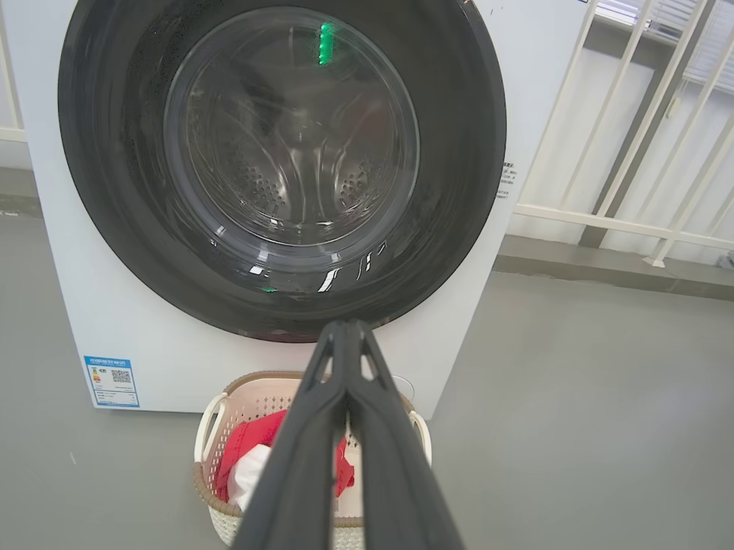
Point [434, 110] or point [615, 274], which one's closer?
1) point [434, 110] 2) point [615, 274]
1) point [434, 110]

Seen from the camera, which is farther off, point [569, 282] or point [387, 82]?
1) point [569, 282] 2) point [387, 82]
1) point [569, 282]

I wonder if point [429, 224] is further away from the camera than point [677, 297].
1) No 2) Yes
1) No

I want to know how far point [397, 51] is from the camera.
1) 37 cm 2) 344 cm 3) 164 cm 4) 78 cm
1) 37 cm

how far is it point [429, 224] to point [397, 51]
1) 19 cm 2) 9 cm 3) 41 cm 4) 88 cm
1) 19 cm

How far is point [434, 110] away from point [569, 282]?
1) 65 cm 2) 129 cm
2) 129 cm

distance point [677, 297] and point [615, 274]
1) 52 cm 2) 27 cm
2) 27 cm

